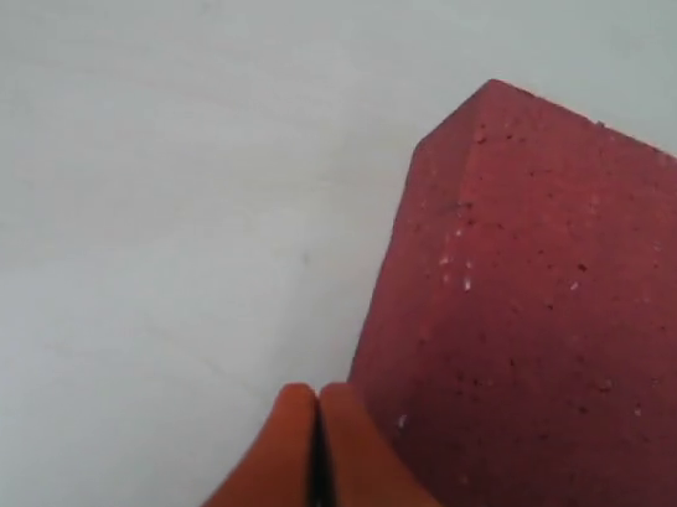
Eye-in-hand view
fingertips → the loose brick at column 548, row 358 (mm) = 54
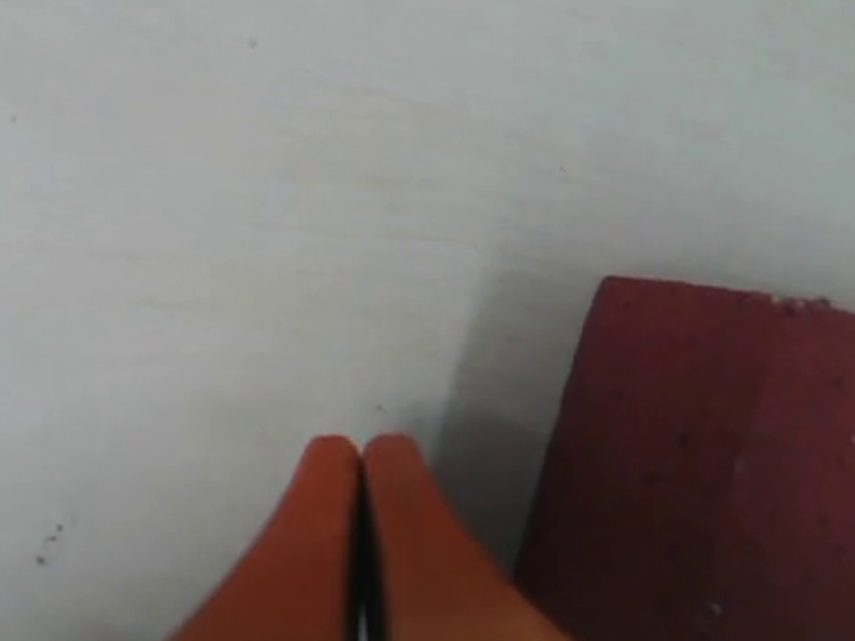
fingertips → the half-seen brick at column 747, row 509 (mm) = 48
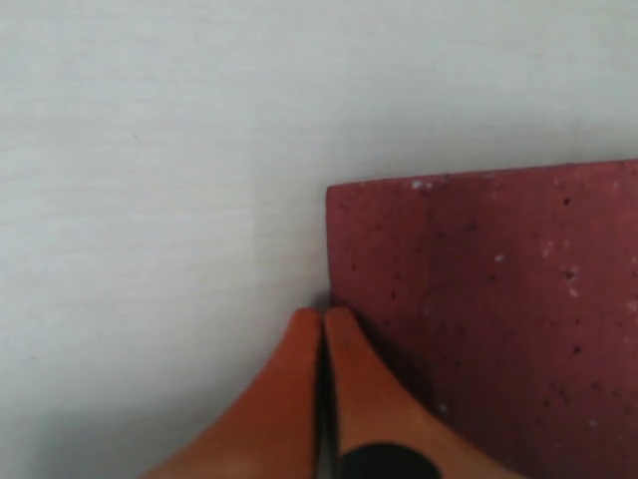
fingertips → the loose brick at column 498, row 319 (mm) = 45
